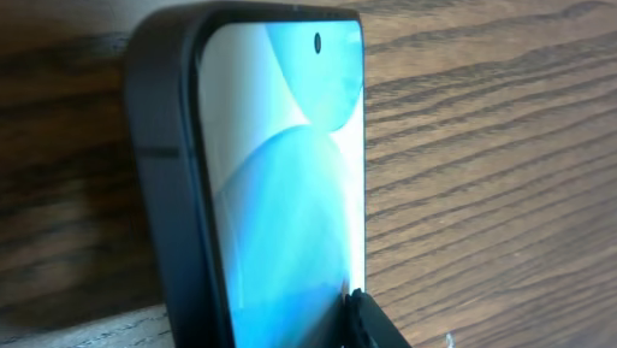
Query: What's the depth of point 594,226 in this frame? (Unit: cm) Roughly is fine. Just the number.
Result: 21
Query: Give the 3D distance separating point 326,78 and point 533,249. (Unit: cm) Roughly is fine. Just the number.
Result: 15
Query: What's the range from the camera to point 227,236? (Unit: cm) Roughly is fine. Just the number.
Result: 5
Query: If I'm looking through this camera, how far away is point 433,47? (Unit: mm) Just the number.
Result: 118
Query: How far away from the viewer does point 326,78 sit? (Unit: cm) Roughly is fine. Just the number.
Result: 8
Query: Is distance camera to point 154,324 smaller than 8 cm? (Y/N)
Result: N.
